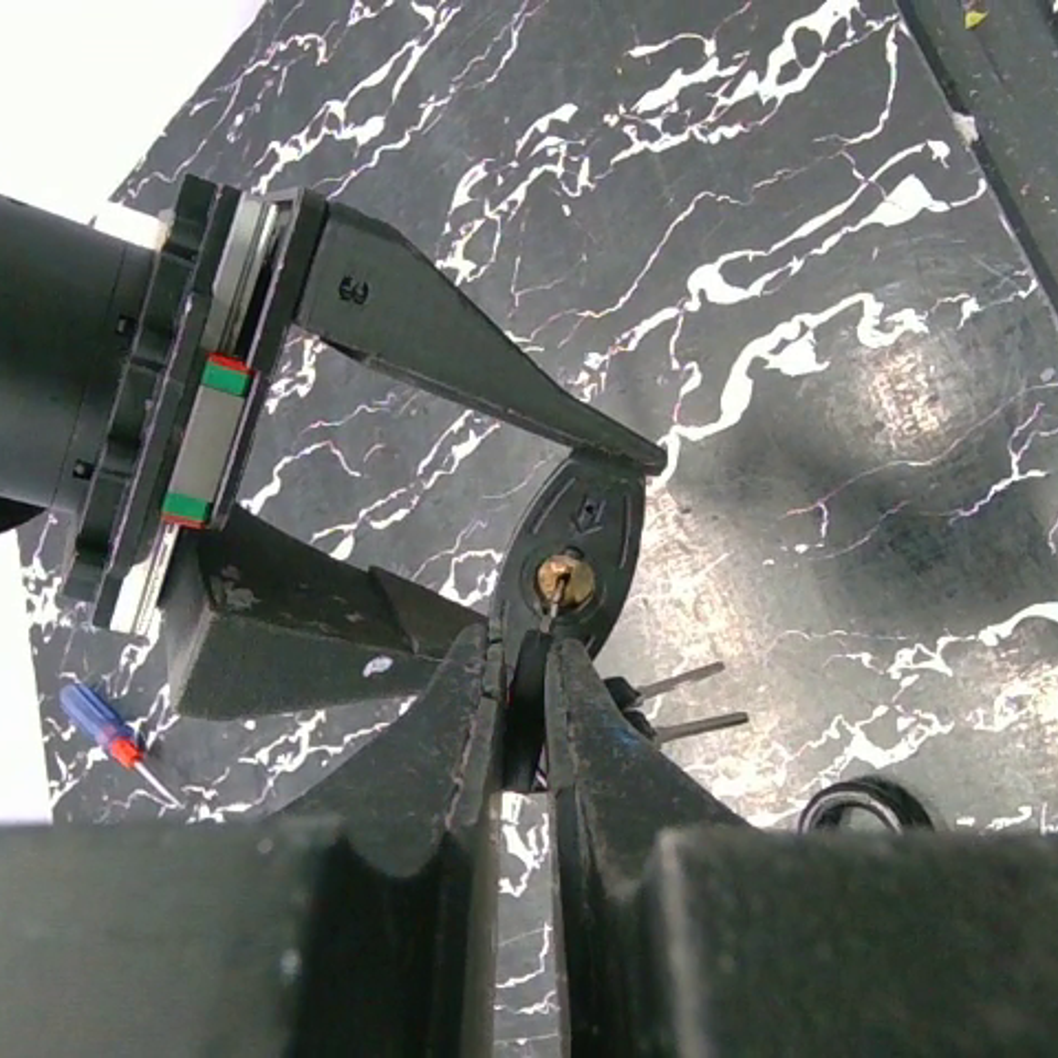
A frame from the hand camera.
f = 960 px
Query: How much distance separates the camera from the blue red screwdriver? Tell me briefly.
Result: It's about 0.640m away.
